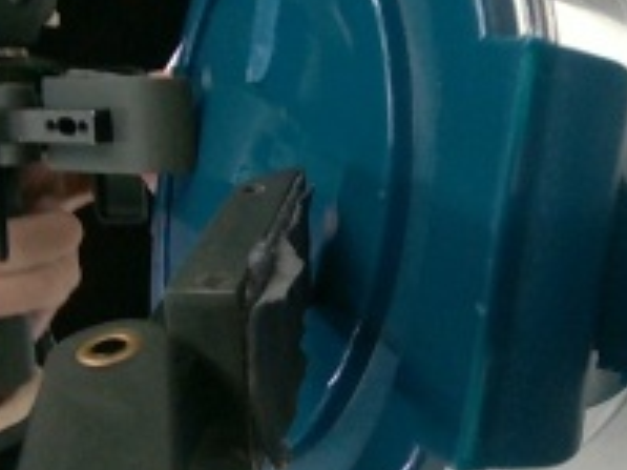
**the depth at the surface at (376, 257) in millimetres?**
87

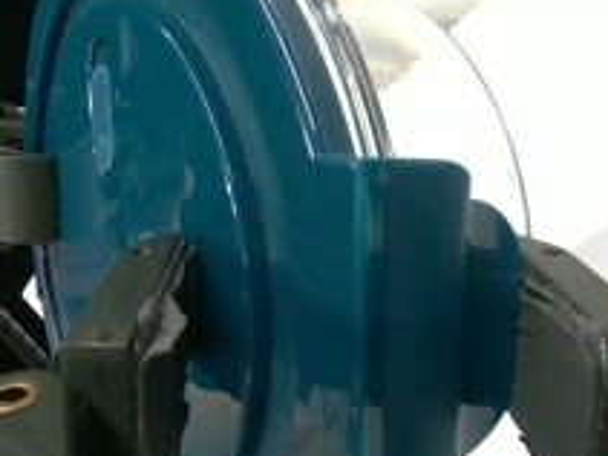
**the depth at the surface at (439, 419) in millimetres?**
74

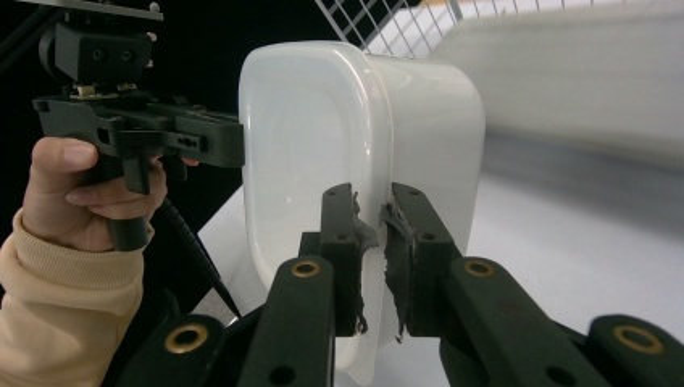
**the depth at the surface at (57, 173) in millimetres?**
230

